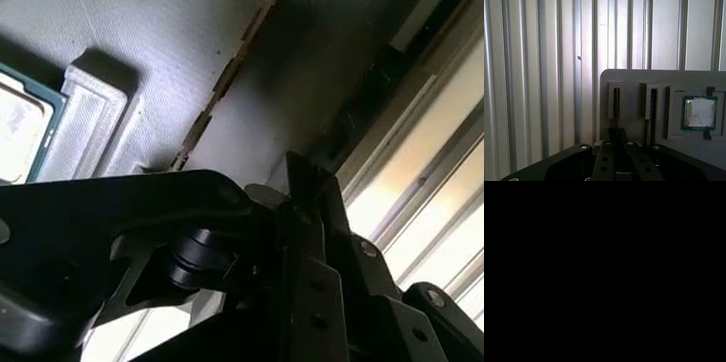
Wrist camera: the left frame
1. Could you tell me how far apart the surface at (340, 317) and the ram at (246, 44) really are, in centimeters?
It's about 8.7 centimeters.
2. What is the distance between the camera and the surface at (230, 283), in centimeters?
That's 10.9 centimeters.
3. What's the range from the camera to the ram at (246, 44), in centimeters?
Looks like 14.2 centimeters.
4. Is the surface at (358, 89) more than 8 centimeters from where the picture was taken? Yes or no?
yes
